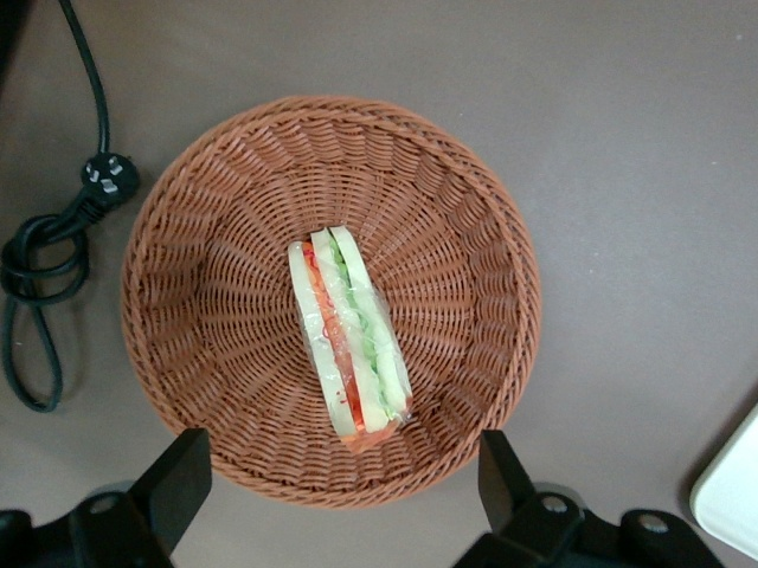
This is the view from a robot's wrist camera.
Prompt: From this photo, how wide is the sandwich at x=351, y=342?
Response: 2.1 inches

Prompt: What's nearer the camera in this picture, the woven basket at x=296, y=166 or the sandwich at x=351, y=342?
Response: The sandwich

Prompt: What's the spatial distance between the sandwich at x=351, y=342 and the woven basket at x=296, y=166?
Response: 5.9 inches

